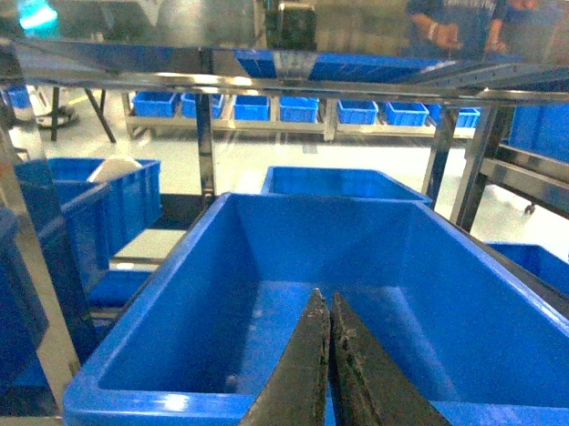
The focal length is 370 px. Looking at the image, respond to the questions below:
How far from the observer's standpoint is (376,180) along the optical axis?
3.468 ft

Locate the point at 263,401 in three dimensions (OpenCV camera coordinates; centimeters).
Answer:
(-0.3, 3.2, 6.1)

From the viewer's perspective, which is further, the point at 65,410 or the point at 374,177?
the point at 374,177

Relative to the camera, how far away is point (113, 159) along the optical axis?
0.99 metres

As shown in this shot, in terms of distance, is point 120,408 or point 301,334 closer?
point 301,334

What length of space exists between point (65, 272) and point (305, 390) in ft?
1.11

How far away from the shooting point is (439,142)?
1004 millimetres

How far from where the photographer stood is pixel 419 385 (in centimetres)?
45.5

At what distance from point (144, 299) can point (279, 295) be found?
1.200 ft

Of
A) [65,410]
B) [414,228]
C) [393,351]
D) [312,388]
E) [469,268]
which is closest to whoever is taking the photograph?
[312,388]

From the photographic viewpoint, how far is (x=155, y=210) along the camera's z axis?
1.03 metres

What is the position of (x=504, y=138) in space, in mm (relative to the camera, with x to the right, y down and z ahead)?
(616, -208, 1007)

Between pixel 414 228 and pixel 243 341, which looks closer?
pixel 243 341

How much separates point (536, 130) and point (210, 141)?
2.806 ft

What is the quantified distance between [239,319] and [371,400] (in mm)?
536

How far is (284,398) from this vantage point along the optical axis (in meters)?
0.06

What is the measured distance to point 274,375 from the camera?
0.222 ft

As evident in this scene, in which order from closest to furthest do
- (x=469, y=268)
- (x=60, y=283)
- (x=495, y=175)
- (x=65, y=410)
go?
(x=65, y=410) < (x=60, y=283) < (x=469, y=268) < (x=495, y=175)

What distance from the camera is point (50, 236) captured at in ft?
1.02

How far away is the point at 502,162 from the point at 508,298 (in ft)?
2.35

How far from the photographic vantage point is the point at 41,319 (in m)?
0.33

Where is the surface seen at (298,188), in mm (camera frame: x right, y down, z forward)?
(43, -71, 1087)

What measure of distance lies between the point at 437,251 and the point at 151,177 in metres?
0.76
